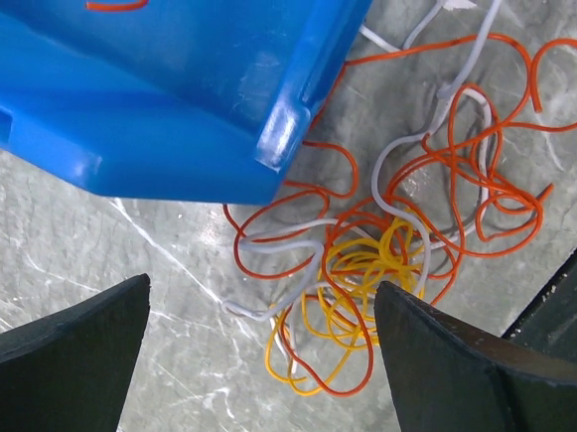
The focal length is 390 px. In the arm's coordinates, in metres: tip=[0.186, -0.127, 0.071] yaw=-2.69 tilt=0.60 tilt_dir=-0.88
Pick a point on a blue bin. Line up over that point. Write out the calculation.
Blue bin: pixel (180, 99)
Going straight down, the gripper lands at: (285, 239)
Offset right in the image ≈ -0.054 m
Offset up in the image ≈ 0.070 m
Image right, in the arm's axes = (cos(yaw), sin(yaw)) = (cos(-2.69), sin(-2.69)) = (-0.900, -0.436)
Image up, in the arm's axes = (-sin(yaw), cos(yaw)) = (0.436, -0.900)
Move = offset right × image right + offset up × image up = -0.054 × (-0.900, -0.436) + 0.070 × (0.436, -0.900) = (0.079, -0.039) m
Target = tip + move = (0.186, -0.127) + (0.079, -0.039) = (0.265, -0.166) m
Length of the move = √(0.079² + (-0.039)²) = 0.088 m
Already lined up (within 0.02 m)? 0.088 ≥ 0.02, so no
